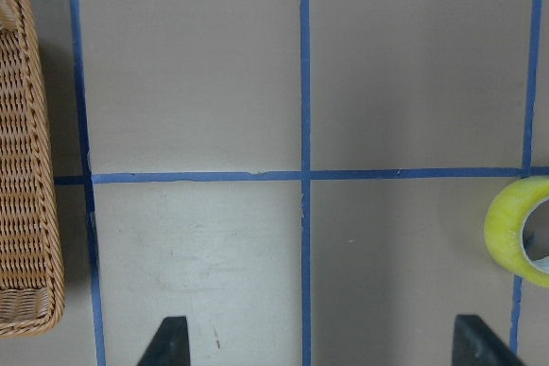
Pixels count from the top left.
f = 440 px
[request] Where would you grab the basket weave at 21,290, its right or left side, to pull it in toward the middle of the image? Answer in JSON.
[reply] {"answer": "right"}
[request] Turned upside down by a half turn, would the image show the basket weave at 21,290 in its right half? Answer in JSON.
[reply] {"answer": "yes"}
